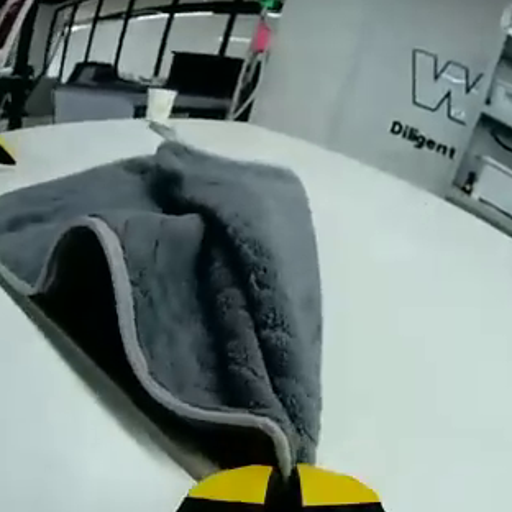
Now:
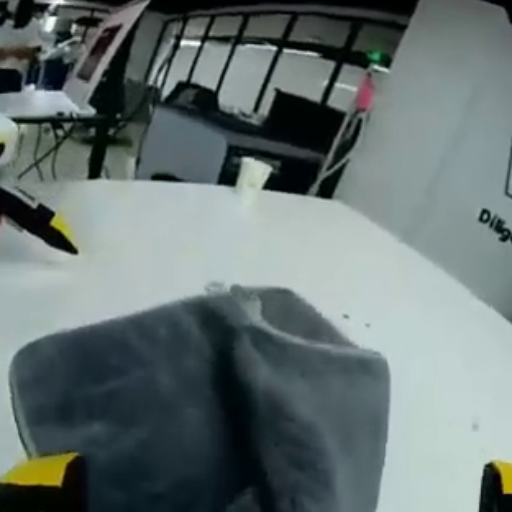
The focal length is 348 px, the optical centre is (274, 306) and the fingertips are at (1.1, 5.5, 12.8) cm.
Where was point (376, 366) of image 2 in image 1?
[288, 175]
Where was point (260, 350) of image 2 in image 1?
[180, 158]
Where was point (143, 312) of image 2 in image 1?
[77, 173]
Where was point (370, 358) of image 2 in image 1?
[280, 168]
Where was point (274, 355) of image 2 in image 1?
[193, 160]
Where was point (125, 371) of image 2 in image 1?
[65, 199]
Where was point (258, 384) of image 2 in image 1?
[181, 171]
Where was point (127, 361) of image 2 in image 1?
[66, 195]
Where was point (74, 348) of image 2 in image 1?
[20, 197]
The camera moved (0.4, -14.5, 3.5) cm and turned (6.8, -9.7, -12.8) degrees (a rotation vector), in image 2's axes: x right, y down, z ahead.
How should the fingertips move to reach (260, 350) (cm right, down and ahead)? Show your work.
In image 1: (180, 158)
Lens distortion: too large to triangulate
Depth by eye ~ 28.2 cm
Right of the camera = (x - centre x) * depth / focal length = (260 - 274) * 28.2 / 348 = -1.1 cm
Down from the camera = (y - centre y) * depth / focal length = (350 - 306) * 28.2 / 348 = 3.6 cm
Offset = (right, down, depth) - fingertips = (-1.1, 3.6, 28.2) - (1.1, 5.5, 12.8) = (-2.2, -1.9, 15.4) cm
Between the fingers? no
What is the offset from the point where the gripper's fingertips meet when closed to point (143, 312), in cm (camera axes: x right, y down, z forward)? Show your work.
In image 1: (77, 173)
Lens distortion: too large to triangulate
Depth by eye ~ 31.9 cm
Right of the camera ~ -12.6 cm
Down from the camera ~ 0.6 cm
Offset = (right, down, depth) - fingertips = (-12.6, 0.6, 31.9) - (1.1, 5.5, 12.8) = (-13.7, -4.9, 19.1) cm
Between the fingers? no
